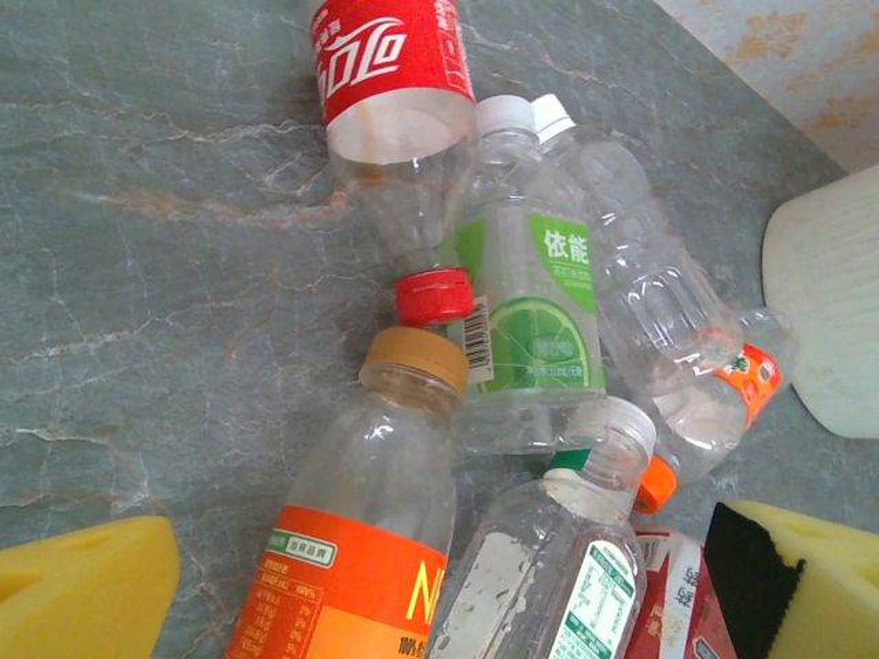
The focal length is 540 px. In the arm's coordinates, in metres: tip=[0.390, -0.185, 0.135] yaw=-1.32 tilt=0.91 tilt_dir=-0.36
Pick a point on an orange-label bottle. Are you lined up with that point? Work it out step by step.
Orange-label bottle: pixel (344, 589)
Spot straight below the gripper: (275, 505)
Gap right in the picture ≈ 0.013 m
Gap up in the picture ≈ -0.021 m
Picture right, in the arm's axes = (cos(yaw), sin(yaw)) = (cos(-1.32), sin(-1.32)) = (0.248, -0.969)
Picture up, in the arm's axes = (-sin(yaw), cos(yaw)) = (0.969, 0.248)
Move = gap right × picture right + gap up × picture up = 0.013 × (0.248, -0.969) + (-0.021) × (0.969, 0.248) = (-0.017, -0.018) m
Goal = tip + move = (0.390, -0.185) + (-0.017, -0.018) = (0.373, -0.203) m
Distance to move = √((-0.017)² + (-0.018)²) = 0.025 m
Lined up (within 0.02 m)? 0.025 ≥ 0.02, so no
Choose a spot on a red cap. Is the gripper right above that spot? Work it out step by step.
Red cap: pixel (431, 295)
Spot straight below the gripper: (275, 505)
Gap right in the picture ≈ 0.052 m
Gap up in the picture ≈ 0.073 m
Picture right, in the arm's axes = (cos(yaw), sin(yaw)) = (cos(-1.32), sin(-1.32)) = (0.248, -0.969)
Picture up, in the arm's axes = (-sin(yaw), cos(yaw)) = (0.969, 0.248)
Move = gap right × picture right + gap up × picture up = 0.052 × (0.248, -0.969) + 0.073 × (0.969, 0.248) = (0.084, -0.032) m
Goal = tip + move = (0.390, -0.185) + (0.084, -0.032) = (0.474, -0.217) m
Distance to move = √(0.084² + (-0.032)²) = 0.090 m
Lined up (within 0.02 m)? 0.090 ≥ 0.02, so no
